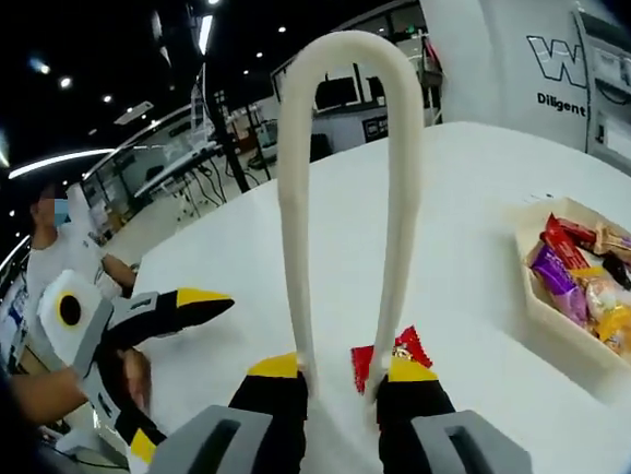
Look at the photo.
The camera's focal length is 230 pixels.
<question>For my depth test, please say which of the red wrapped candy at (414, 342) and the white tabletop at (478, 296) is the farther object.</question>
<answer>the white tabletop</answer>
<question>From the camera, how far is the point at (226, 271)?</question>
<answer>26.6 cm</answer>
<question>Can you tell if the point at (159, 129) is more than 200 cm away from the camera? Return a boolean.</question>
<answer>true</answer>
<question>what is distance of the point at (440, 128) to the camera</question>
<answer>63.9 cm</answer>
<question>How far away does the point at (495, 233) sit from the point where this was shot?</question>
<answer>18.8 cm</answer>
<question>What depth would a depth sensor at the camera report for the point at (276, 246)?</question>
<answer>28.0 cm</answer>
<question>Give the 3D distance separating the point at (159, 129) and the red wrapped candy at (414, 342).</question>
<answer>620.9 cm</answer>
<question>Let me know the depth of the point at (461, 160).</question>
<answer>36.6 cm</answer>
